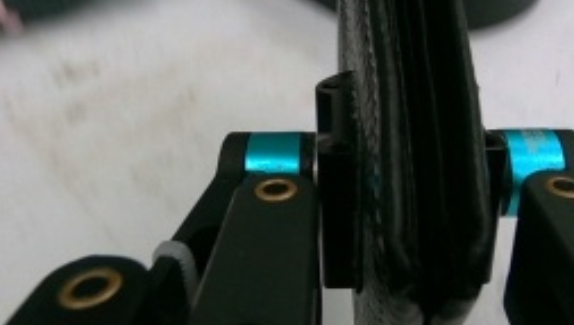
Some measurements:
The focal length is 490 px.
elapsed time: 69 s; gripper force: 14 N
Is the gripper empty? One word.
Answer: No
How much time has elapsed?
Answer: 69 seconds
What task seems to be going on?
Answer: The gripper is holding a black leather wallet between its fingers.
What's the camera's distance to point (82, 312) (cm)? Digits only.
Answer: 5.9
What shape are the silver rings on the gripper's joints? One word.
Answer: Brass-coloured
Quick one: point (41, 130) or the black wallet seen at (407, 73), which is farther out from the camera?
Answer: point (41, 130)
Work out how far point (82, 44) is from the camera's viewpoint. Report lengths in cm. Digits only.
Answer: 26.7
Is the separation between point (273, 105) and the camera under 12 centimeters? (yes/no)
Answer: no
